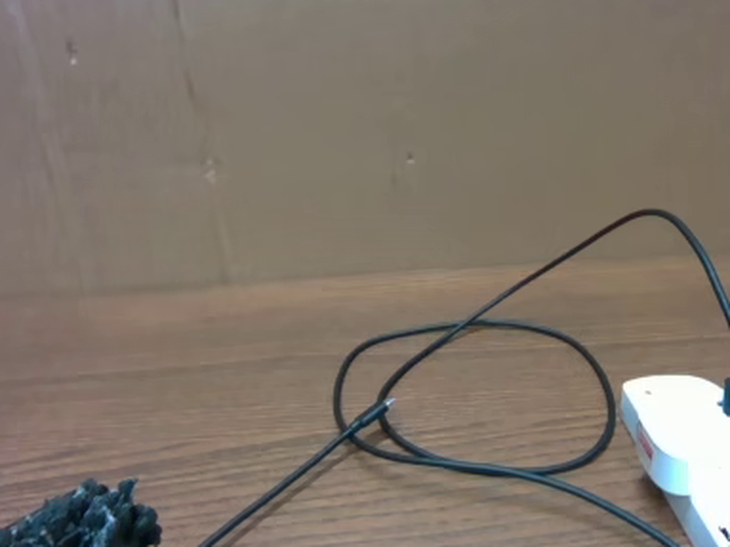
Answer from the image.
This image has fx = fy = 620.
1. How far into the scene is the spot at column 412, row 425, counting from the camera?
Somewhere near 40.2 cm.
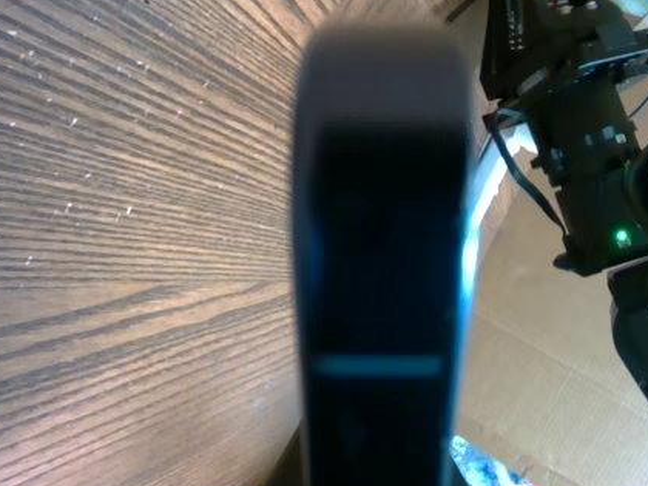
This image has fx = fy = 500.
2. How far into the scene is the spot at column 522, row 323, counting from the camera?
Somewhere near 87.8 cm.
